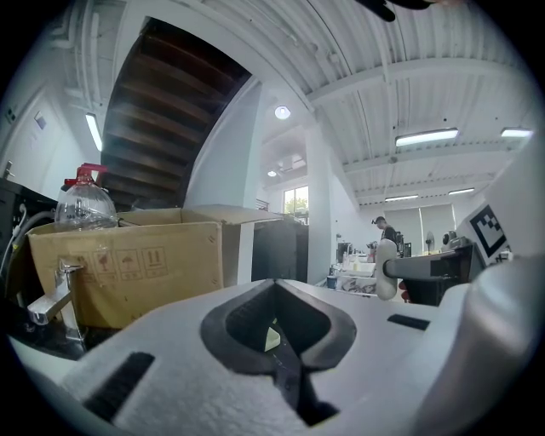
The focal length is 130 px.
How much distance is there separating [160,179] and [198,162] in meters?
0.629

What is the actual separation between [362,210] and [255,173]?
4.953m

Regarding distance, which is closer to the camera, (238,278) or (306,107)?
(238,278)

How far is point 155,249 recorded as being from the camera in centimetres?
21.4

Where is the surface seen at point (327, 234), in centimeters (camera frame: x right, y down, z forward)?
(53.6, 17.1, 118.9)

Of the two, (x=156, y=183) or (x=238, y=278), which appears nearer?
(x=238, y=278)

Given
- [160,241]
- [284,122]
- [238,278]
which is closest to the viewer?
[160,241]

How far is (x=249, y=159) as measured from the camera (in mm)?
762

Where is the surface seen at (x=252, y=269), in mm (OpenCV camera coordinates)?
(-148, 393, 915)

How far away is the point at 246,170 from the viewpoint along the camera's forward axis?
749mm

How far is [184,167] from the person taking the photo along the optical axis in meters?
1.553

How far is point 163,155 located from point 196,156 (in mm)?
447

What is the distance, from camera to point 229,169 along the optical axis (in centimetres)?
91.8

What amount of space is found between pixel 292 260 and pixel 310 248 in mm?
258

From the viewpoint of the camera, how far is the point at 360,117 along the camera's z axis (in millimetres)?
1418

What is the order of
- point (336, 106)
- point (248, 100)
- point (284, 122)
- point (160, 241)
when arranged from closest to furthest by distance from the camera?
point (160, 241), point (248, 100), point (336, 106), point (284, 122)

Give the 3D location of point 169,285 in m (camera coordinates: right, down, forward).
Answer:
(-0.240, 0.160, 0.231)

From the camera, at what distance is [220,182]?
97.4 cm

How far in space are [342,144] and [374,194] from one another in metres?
2.583

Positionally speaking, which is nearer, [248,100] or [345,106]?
[248,100]

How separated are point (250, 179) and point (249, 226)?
288 mm

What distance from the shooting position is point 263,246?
92.4cm

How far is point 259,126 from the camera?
0.858m
